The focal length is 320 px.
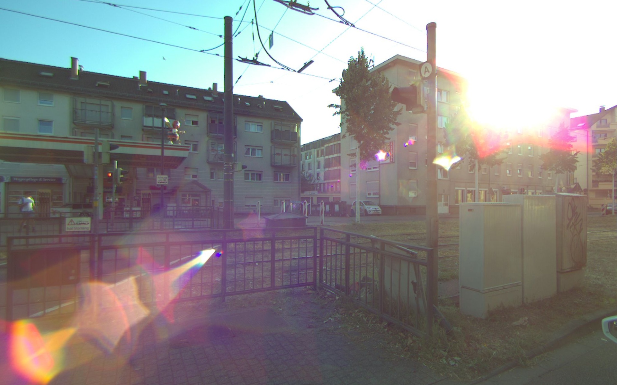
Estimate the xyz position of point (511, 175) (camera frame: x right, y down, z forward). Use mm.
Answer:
(25574, -2304, 40397)

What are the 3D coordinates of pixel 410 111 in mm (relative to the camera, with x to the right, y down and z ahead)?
(1164, -945, 3709)

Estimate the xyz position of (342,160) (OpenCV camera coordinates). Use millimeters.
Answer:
(3829, -4041, 38398)

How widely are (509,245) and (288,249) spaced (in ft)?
19.4

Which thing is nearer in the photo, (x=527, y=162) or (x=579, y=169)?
(x=527, y=162)

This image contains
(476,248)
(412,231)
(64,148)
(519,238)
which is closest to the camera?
(476,248)

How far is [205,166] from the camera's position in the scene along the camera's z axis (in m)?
36.5

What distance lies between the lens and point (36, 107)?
97.4ft

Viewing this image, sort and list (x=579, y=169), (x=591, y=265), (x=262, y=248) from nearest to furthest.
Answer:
(x=591, y=265), (x=262, y=248), (x=579, y=169)

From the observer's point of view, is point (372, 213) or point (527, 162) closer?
point (372, 213)

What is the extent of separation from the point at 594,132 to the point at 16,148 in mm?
87175

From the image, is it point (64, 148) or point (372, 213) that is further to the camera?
point (372, 213)

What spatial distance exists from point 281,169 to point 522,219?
37326 mm

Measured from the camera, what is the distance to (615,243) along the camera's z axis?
9901mm

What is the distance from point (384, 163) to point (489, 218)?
1132 inches

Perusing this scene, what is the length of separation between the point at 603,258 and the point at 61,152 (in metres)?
29.6

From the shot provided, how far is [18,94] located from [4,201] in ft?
31.3

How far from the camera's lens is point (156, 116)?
3311 centimetres

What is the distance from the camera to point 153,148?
21.7 meters

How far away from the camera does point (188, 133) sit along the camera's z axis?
35655mm

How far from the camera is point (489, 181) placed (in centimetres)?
3823

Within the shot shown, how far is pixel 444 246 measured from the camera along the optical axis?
9.65 meters

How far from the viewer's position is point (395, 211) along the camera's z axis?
30615mm
